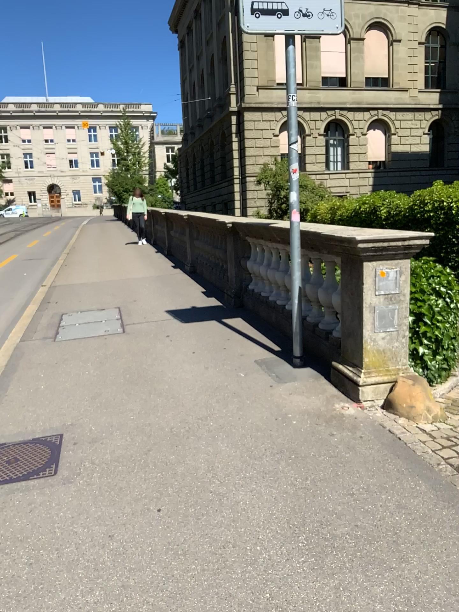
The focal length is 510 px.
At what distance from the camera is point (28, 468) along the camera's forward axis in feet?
8.93

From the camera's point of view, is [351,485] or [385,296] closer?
[351,485]

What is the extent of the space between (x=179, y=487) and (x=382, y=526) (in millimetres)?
943

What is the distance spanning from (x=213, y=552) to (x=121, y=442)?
1.10 m

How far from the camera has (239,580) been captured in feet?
6.11

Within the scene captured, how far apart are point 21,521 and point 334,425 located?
5.65 ft

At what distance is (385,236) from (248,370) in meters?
1.50

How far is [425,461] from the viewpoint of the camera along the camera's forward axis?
258cm

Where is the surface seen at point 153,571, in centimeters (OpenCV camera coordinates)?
(-29, 100, 193)

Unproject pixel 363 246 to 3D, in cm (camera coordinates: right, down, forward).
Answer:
(83, -36, 320)

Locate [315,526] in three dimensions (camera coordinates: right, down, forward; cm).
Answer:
(35, 92, 214)

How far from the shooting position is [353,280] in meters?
3.54

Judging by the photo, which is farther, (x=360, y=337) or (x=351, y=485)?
(x=360, y=337)

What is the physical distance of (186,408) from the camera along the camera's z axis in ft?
11.1

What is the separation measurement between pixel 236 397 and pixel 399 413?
3.47ft

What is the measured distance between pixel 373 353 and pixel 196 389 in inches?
49.5

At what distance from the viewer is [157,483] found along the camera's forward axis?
2527 millimetres

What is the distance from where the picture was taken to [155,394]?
11.9 feet

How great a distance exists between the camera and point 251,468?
8.55ft

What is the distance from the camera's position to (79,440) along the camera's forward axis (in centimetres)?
301
